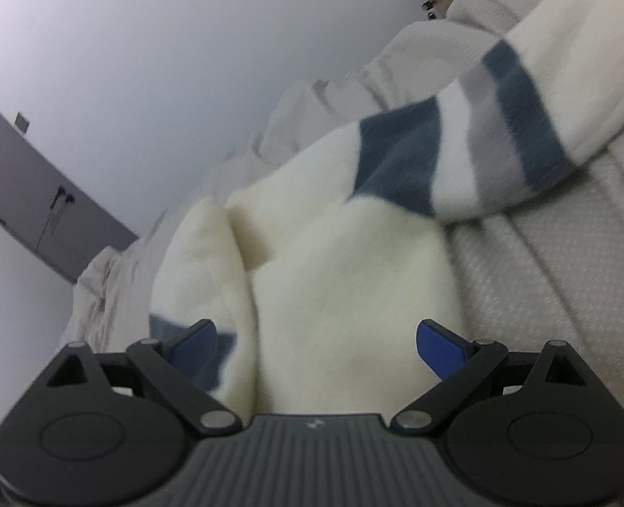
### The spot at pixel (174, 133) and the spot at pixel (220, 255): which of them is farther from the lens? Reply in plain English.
Farther: the spot at pixel (174, 133)

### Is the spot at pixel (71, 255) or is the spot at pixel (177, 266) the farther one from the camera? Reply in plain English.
The spot at pixel (71, 255) is further away.

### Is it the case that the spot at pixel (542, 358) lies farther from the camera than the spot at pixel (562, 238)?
No

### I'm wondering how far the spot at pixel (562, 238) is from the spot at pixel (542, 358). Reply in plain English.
Best guess: 118 mm.

